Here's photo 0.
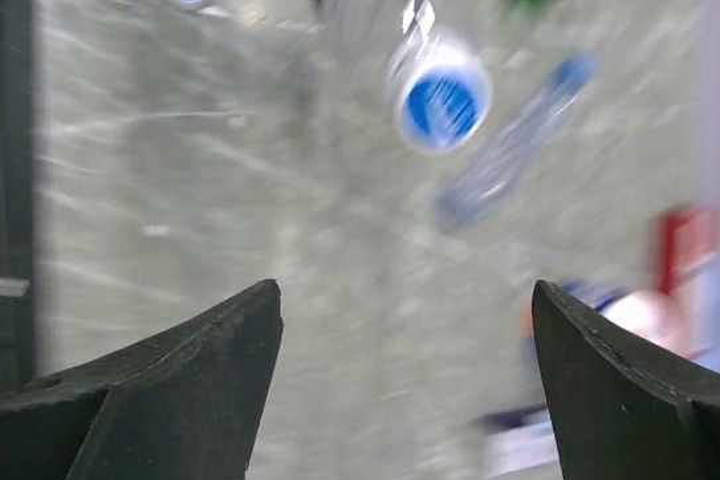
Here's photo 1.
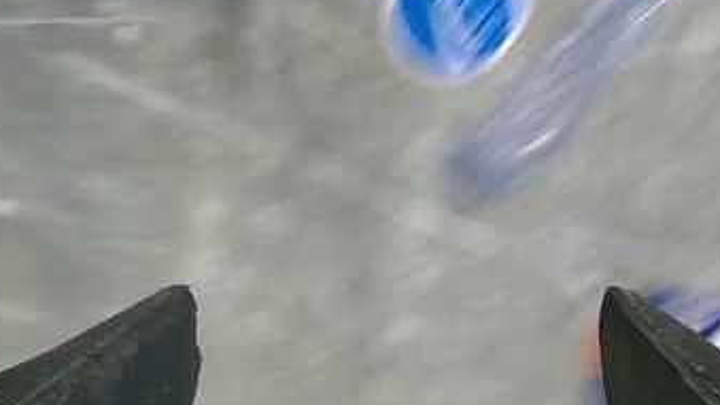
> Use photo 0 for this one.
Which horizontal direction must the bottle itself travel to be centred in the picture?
left
